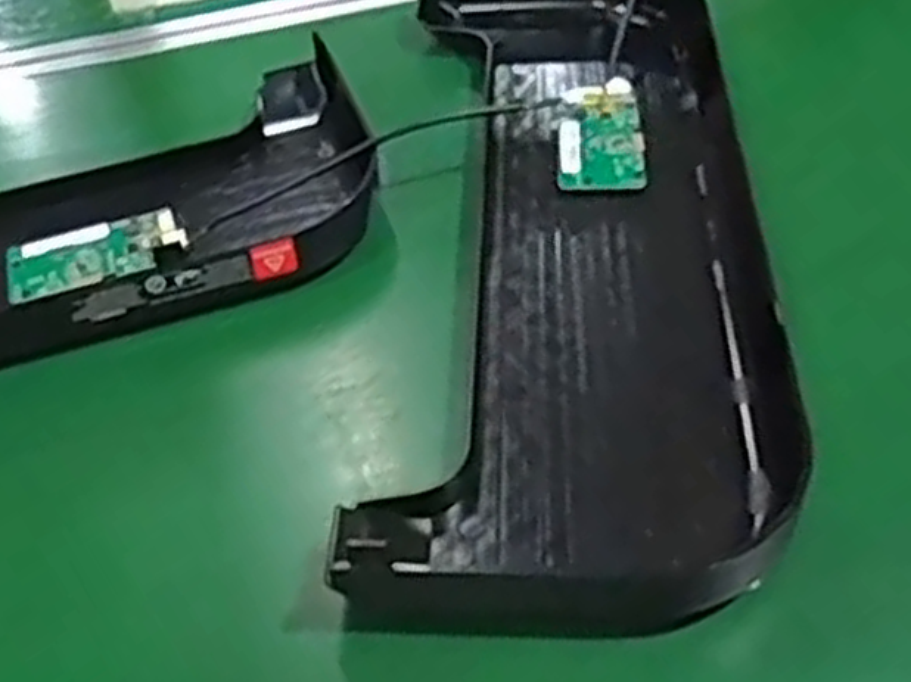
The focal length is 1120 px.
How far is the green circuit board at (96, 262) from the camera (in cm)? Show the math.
Edge pixels: (5, 279), (186, 232)
Real size: about 10.5 cm
Apparent size = sqrt((186 - 5)^2 + (279 - 232)^2) = 187 px
Distance = focal length * real size / apparent size = 1120 * 10.5 / 187 = 62.9 cm
